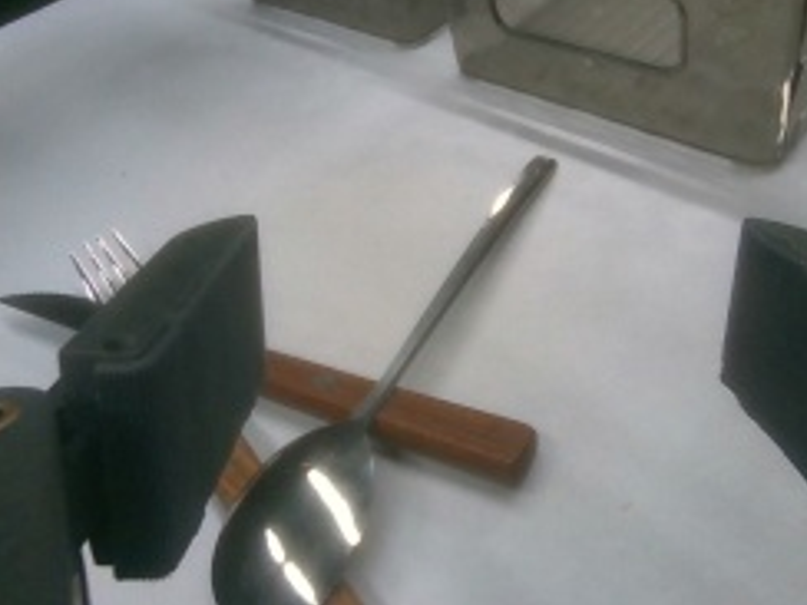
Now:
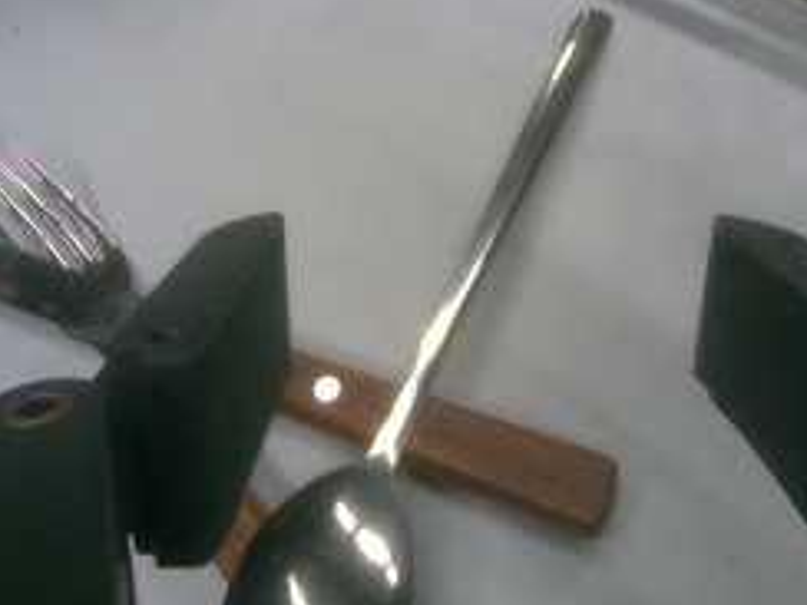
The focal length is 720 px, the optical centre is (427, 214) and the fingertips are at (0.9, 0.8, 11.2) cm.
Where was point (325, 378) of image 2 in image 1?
[319, 374]
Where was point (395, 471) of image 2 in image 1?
[367, 429]
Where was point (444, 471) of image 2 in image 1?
[404, 434]
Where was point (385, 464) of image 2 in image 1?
[360, 425]
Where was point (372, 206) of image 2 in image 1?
[370, 275]
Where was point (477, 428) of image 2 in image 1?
[432, 406]
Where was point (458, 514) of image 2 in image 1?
[413, 478]
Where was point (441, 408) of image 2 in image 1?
[407, 394]
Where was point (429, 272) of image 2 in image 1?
[407, 317]
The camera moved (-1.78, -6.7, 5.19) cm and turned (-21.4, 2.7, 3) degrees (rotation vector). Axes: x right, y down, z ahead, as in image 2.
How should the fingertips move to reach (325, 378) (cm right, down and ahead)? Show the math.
In image 1: (319, 374)
Lens distortion: small
Without the rotation = (319, 374) rotated by (21.4, -2.7, -3) degrees = (287, 108)
Parallax in y = 108 - 378 = -270 px
Pixels from centre = 108 - 214 = -106 px
Depth = (focal length * move down - pixels from centre * move ahead) / parallax = (720 * (-6.7) - (-106) * 5.19) / (-270) = (-4824 - (-550.14)) / (-270) = -4273.86 / (-270) = 15.8 cm
Right of the camera = (x - centre x) * depth / focal length = (325 - 427) * 15.8 / 720 = -2.2 cm
Down from the camera = (y - centre y) * depth / focal length = (378 - 214) * 15.8 / 720 = 3.6 cm
Offset = (right, down, depth) - fingertips = (-2.2, 3.6, 15.8) - (0.9, 0.8, 11.2) = (-3.1, 2.8, 4.6) cm
Between the fingers? no
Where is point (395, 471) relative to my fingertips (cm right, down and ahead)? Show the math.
In image 1: (367, 429)
Lens distortion: small
Without the rotation = (367, 429) rotated by (21.4, -2.7, -3) degrees = (339, 158)
Parallax in y = 158 - 471 = -313 px
Pixels from centre = 158 - 214 = -56 px
Depth = (focal length * move down - pixels from centre * move ahead) / parallax = (720 * (-6.7) - (-56) * 5.19) / (-313) = (-4824 - (-290.64)) / (-313) = -4533.36 / (-313) = 14.5 cm
Right of the camera = (x - centre x) * depth / focal length = (395 - 427) * 14.5 / 720 = -0.6 cm
Down from the camera = (y - centre y) * depth / focal length = (471 - 214) * 14.5 / 720 = 5.2 cm
Offset = (right, down, depth) - fingertips = (-0.6, 5.2, 14.5) - (0.9, 0.8, 11.2) = (-1.5, 4.4, 3.3) cm
Between the fingers? no
